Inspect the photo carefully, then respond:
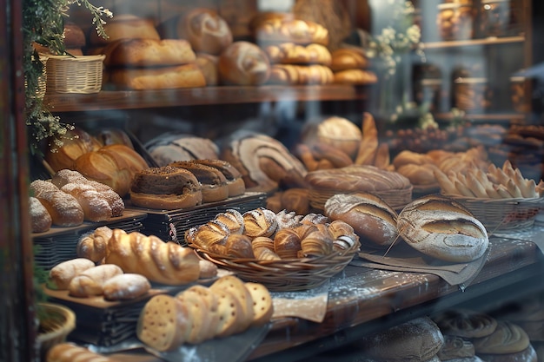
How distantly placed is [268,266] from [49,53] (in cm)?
118

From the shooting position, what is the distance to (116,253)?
6.51ft

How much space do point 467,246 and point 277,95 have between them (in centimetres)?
189

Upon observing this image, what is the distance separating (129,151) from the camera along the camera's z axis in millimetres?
2938

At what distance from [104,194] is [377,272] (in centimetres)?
98

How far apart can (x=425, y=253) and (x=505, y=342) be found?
69 cm

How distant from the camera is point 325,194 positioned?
3.06 meters

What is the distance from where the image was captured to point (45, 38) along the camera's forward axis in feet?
7.49

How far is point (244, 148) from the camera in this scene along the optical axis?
11.7 feet

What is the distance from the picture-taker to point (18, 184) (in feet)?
5.23

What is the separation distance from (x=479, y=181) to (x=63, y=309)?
1946 mm

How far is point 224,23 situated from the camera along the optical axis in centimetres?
387

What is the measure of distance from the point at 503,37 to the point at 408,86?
784mm

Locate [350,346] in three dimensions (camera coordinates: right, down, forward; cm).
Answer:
(26, 54, 232)

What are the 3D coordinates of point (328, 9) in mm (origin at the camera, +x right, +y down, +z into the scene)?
(384, -1180, 4859)

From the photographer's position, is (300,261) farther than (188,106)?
No

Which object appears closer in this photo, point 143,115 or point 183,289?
point 183,289

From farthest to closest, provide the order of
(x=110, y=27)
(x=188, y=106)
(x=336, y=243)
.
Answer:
1. (x=188, y=106)
2. (x=110, y=27)
3. (x=336, y=243)

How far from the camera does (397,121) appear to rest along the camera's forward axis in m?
5.11

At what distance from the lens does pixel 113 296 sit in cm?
182

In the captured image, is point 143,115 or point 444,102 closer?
point 143,115

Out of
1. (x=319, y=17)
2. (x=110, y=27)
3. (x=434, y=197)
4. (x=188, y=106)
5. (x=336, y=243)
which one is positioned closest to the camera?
(x=336, y=243)

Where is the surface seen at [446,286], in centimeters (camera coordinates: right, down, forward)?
(61, 37, 248)
